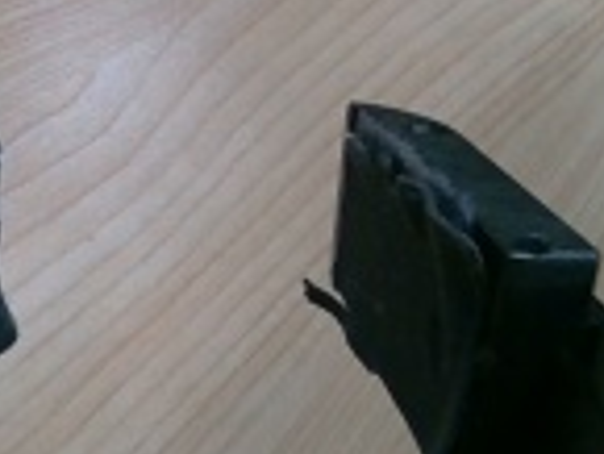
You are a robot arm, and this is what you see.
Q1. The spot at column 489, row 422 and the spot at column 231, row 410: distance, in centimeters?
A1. 11.3 cm

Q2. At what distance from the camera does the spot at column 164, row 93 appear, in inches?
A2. 8.5 in

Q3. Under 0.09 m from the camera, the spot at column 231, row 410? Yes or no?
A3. no

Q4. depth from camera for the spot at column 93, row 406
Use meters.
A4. 0.176 m

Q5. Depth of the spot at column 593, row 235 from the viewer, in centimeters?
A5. 28.7 cm

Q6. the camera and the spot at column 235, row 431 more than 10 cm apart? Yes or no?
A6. yes

